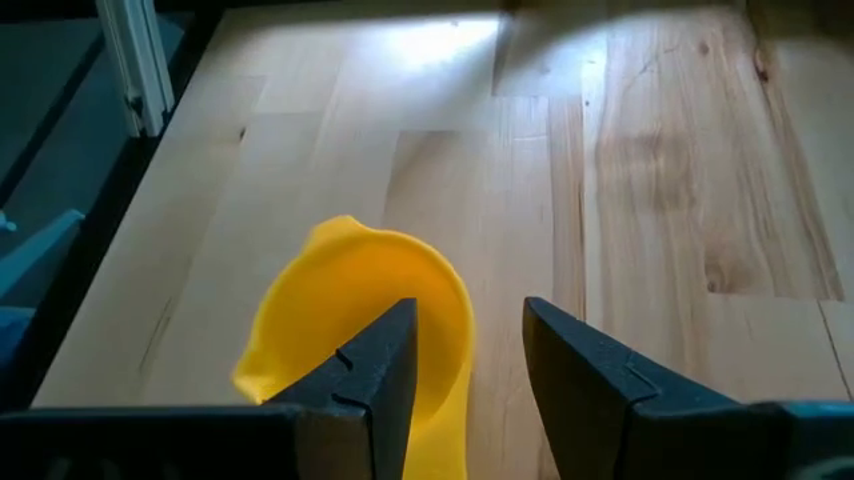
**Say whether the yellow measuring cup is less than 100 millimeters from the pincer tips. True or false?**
true

